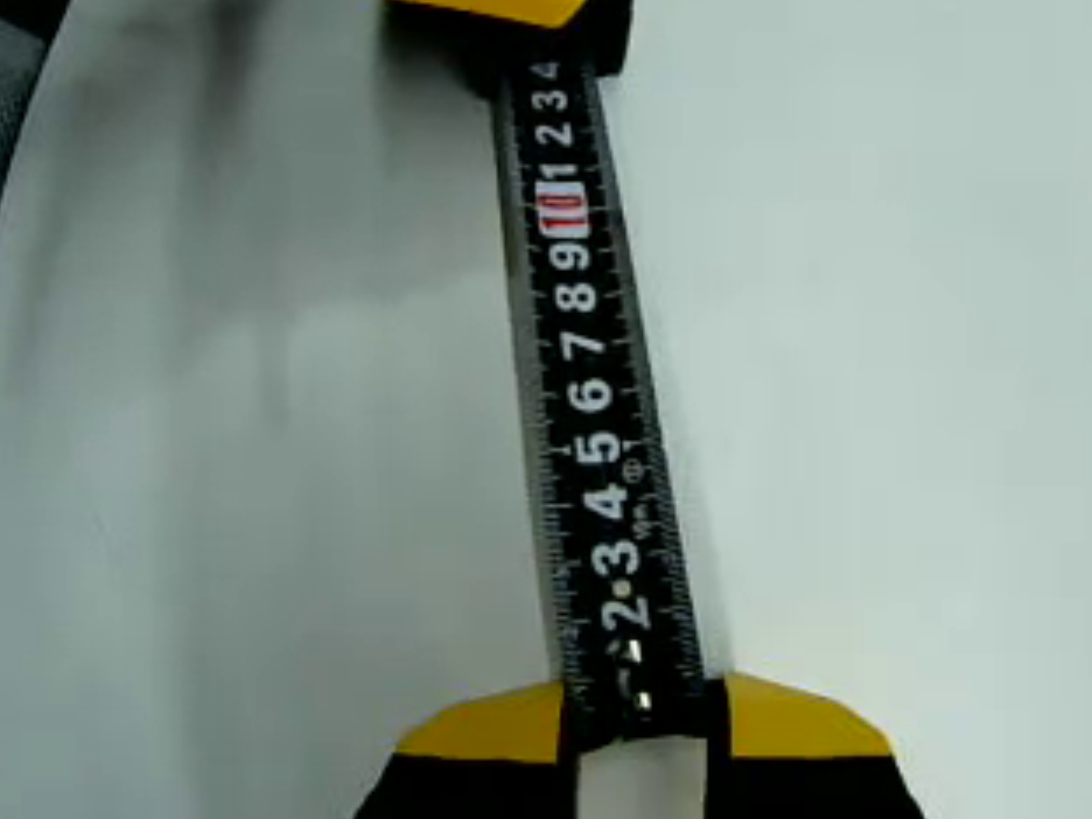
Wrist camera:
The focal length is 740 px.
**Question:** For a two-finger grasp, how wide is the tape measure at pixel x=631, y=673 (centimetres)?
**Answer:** About 2.1 cm.

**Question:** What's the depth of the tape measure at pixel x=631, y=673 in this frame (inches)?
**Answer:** Roughly 4.2 in from the viewpoint.

